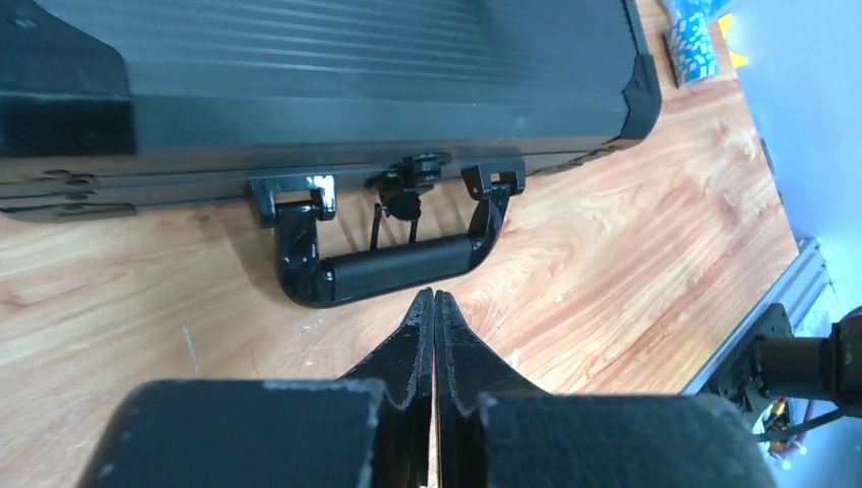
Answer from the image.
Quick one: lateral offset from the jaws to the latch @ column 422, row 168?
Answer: 7 mm to the left
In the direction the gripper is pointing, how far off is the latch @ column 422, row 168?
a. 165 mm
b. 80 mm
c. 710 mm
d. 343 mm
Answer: b
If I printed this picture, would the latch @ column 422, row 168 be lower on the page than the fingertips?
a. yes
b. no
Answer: b
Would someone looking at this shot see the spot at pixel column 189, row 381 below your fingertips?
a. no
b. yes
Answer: b
